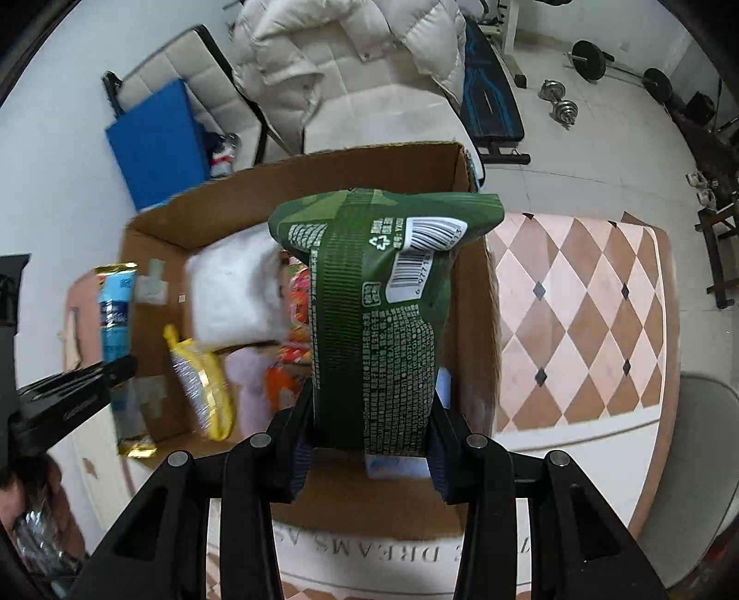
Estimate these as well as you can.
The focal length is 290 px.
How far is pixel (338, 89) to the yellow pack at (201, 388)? 71.8 centimetres
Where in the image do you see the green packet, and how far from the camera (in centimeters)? (376, 323), 8.1 centimetres
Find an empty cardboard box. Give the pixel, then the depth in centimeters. Not in view
